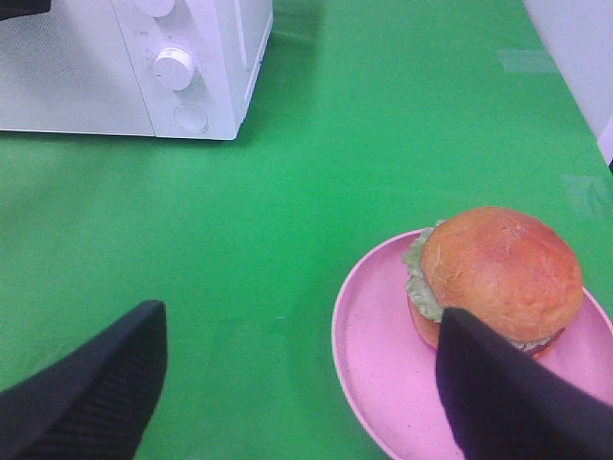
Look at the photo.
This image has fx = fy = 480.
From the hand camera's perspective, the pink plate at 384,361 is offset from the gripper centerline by 16.3 cm down.
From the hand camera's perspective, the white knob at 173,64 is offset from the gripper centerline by 4.2 cm up.
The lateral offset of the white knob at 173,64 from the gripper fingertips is 11.4 cm to the left.
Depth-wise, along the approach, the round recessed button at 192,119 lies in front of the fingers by 40.5 cm.
